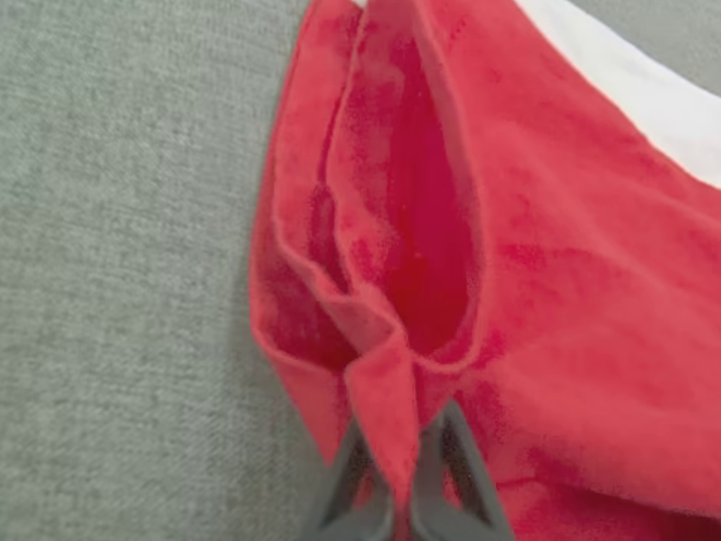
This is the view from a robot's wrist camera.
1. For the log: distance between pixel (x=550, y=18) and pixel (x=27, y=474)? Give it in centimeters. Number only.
16.5
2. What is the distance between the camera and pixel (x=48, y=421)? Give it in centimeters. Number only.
10.4
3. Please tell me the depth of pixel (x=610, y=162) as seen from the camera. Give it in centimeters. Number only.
17.4
